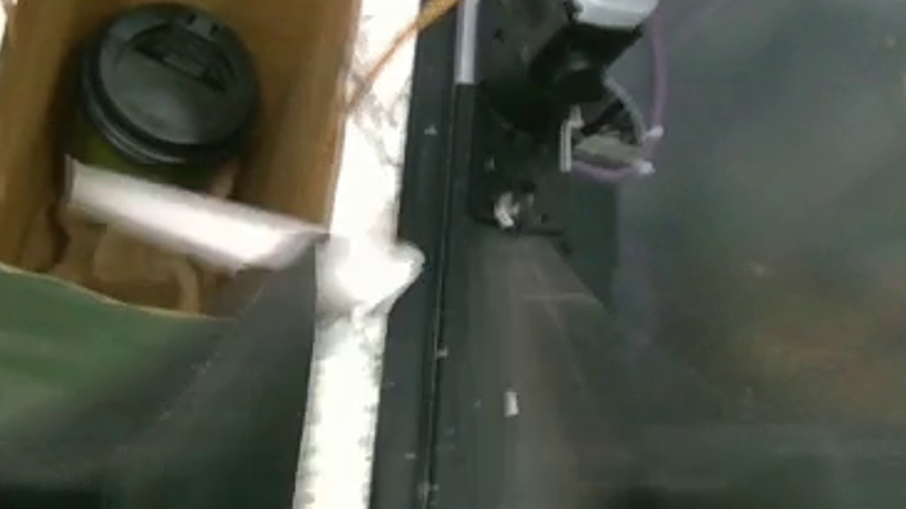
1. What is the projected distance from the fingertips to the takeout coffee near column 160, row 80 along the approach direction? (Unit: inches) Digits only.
9.3
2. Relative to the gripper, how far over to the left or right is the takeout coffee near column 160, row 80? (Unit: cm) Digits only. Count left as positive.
13.3
